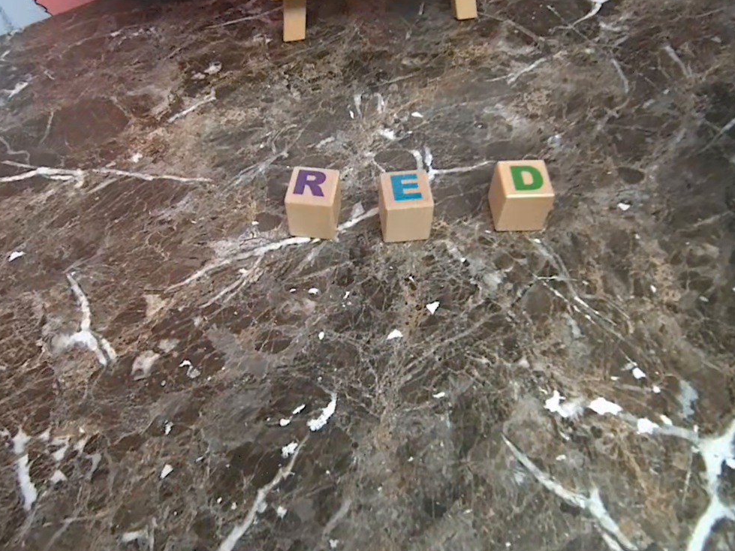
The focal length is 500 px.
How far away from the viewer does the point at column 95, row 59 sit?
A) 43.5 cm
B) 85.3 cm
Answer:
A)
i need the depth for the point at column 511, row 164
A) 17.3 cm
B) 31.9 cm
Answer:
B)
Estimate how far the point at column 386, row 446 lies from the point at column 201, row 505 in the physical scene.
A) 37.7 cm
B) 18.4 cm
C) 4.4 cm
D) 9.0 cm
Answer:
D)
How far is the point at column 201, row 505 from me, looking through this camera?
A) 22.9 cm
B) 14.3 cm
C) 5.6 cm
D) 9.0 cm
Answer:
A)
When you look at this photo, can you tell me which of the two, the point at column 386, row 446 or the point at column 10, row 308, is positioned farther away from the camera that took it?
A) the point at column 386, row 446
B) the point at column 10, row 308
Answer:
B)
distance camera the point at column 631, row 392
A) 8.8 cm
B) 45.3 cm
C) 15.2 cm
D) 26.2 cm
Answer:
D)
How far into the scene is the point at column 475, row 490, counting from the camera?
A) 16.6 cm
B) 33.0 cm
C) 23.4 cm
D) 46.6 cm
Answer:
C)
